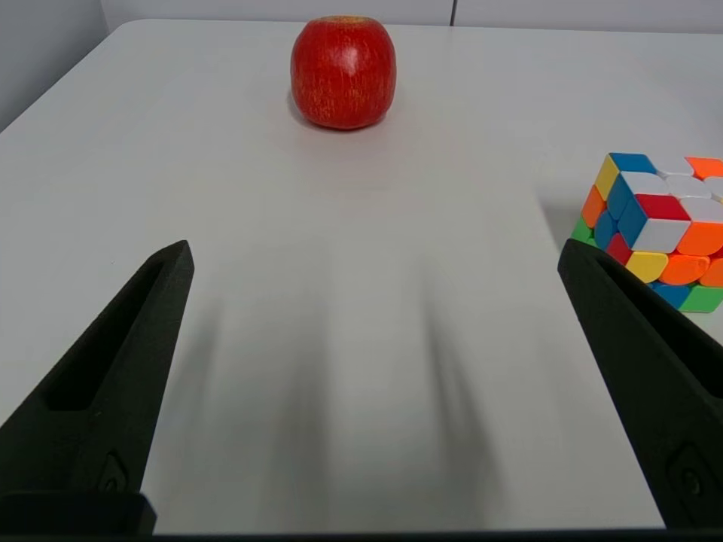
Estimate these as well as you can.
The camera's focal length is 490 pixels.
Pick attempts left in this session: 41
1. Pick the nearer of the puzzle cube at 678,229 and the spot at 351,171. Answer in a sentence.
For the puzzle cube at 678,229 versus the spot at 351,171, closer to the camera is the puzzle cube at 678,229.
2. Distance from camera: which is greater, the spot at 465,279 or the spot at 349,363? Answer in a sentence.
Out of the spot at 465,279 and the spot at 349,363, the one further from the camera is the spot at 465,279.
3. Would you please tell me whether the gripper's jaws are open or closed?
The gripper's jaws are open, with a wide gap between them.
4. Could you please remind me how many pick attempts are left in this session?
There are 41 pick attempts left in this session.
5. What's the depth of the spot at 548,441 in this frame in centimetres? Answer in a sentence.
The spot at 548,441 lies at roughly 18.4 centimeters from the camera.
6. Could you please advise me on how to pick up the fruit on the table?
Grip it gently around its sides so that it doesn't bruise or roll away.
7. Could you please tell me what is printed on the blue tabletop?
The tabletop is white, with no visible print.
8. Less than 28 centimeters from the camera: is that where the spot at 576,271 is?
yes
